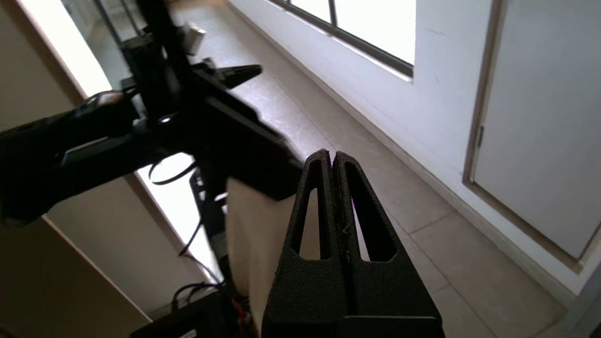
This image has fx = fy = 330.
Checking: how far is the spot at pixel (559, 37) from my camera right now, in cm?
93.6 cm

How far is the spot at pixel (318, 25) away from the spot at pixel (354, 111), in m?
0.791 m

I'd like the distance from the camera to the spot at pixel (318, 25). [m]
2.689 m

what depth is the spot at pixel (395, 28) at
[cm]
175.8 cm

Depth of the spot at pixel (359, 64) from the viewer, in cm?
217.2 cm

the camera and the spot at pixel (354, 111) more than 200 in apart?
no

